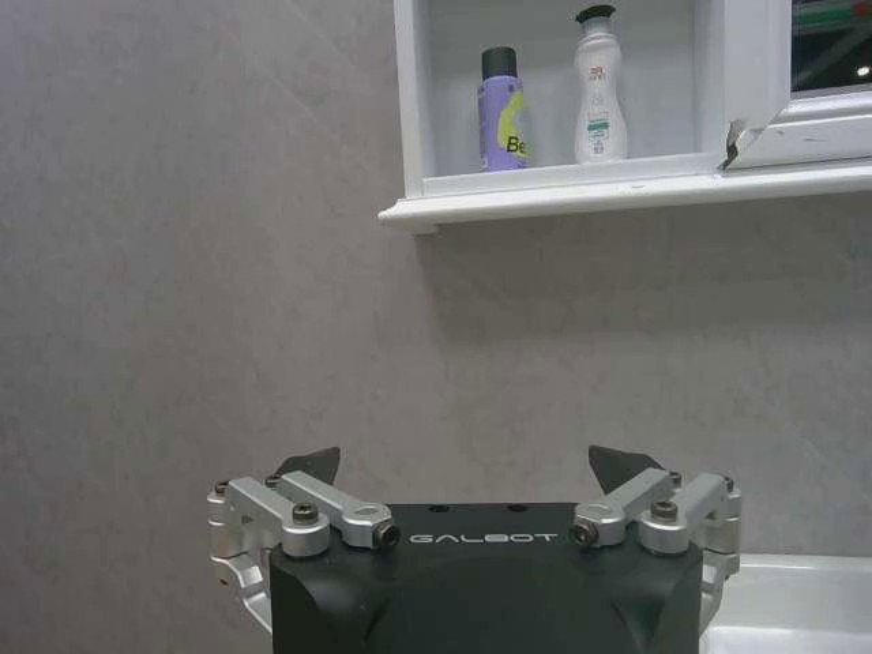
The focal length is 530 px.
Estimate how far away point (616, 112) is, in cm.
47.8
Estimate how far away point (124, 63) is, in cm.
61.5
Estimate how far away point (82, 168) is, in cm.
64.0
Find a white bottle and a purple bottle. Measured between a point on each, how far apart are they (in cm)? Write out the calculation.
White bottle: pixel (601, 132), depth ~ 47.9 cm
Purple bottle: pixel (500, 91), depth ~ 48.7 cm
Difference across the image ~ 10.0 cm
Depth difference = 48.7 - 47.9 = 0.8 cm
Distance = sqrt(difference across the image**2 + depth difference**2) = sqrt(10.0**2 + 0.8**2) = 10.0 cm
